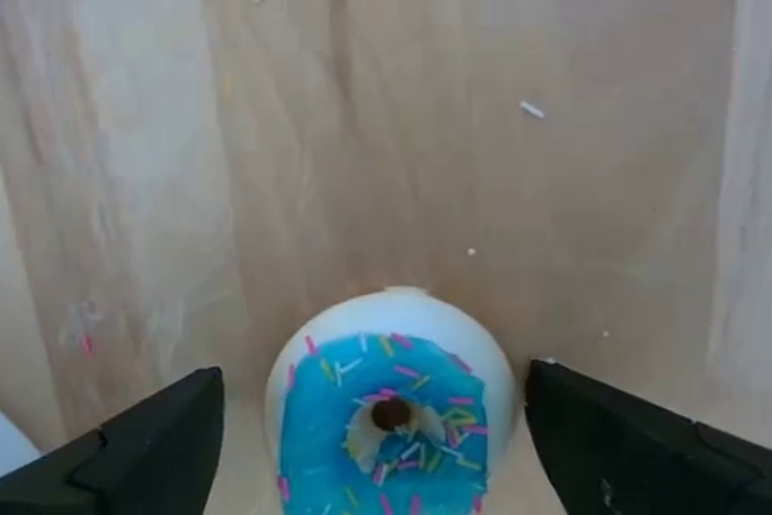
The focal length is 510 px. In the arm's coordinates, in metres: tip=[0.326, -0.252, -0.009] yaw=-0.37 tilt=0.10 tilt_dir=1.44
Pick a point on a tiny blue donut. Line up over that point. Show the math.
Tiny blue donut: pixel (388, 424)
Going straight down, the gripper lands at: (372, 376)
Error right in the image ≈ 0.003 m
Error up in the image ≈ -0.001 m
Image right, in the arm's axes = (cos(yaw), sin(yaw)) = (cos(-0.37), sin(-0.37)) = (0.932, -0.362)
Image up, in the arm's axes = (-sin(yaw), cos(yaw)) = (0.362, 0.932)
Move = error right · image right + error up · image up = 0.003 · (0.932, -0.362) + (-0.001) · (0.362, 0.932) = (0.002, -0.002) m
New position = tip + move = (0.326, -0.252) + (0.002, -0.002) = (0.328, -0.254) m
Distance to move = √(0.002² + (-0.002)²) = 0.003 m
Already lined up (within 0.02 m)? 0.003 < 0.02, so yes
